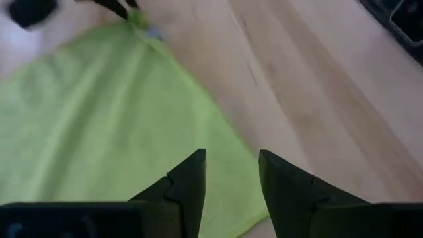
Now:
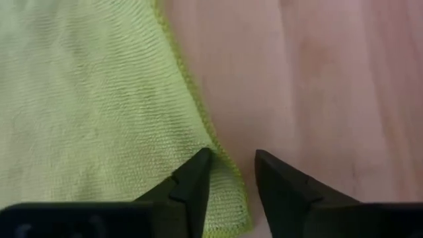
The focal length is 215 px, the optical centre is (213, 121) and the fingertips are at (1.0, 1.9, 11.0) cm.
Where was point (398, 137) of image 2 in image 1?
[377, 162]
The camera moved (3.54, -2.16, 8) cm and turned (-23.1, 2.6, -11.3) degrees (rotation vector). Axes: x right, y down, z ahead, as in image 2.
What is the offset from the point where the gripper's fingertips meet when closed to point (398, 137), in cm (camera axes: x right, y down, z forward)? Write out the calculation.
In image 1: (377, 162)
Lens distortion: small
With the camera's turn undone = (377, 162) rotated by (23.1, -2.6, 11.3) degrees = (356, 104)
Shift in x = 356 - 398 = -42 px
Pixels from centre = 356 - 213 = 143 px
Depth = (focal length * move right - pixels from centre * move ahead) / shift = (215 * 3.54 - 143 * 8) / (-42) = (761.1 - 1144) / (-42) = -382.9 / (-42) = 9.1 cm
Right of the camera = (x - centre x) * depth / focal length = (398 - 213) * 9.1 / 215 = 7.8 cm
Down from the camera = (y - centre y) * depth / focal length = (137 - 121) * 9.1 / 215 = 0.7 cm
Offset = (right, down, depth) - fingertips = (7.8, 0.7, 9.1) - (1.0, 1.9, 11.0) = (6.8, -1.2, -1.9) cm
Between the fingers? no
